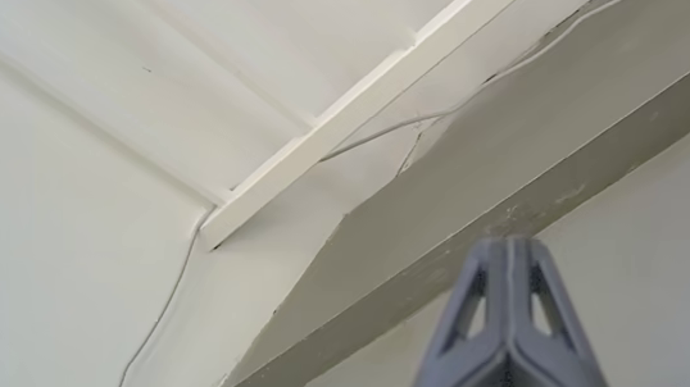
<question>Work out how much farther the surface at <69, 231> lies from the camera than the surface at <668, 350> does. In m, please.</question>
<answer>0.428</answer>
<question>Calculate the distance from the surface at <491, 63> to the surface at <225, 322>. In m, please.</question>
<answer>0.600</answer>
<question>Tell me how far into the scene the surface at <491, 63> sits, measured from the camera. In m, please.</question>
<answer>1.018</answer>
